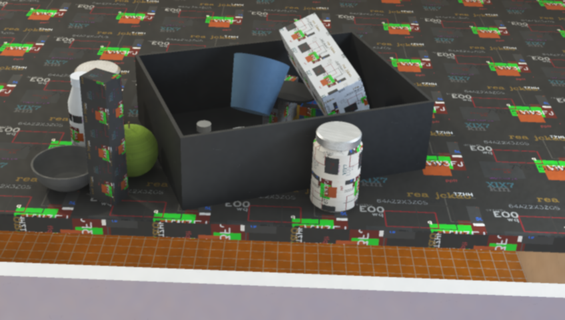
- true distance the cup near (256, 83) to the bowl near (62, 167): 0.33 m
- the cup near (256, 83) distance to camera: 1.30 m
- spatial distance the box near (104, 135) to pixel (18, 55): 0.60 m
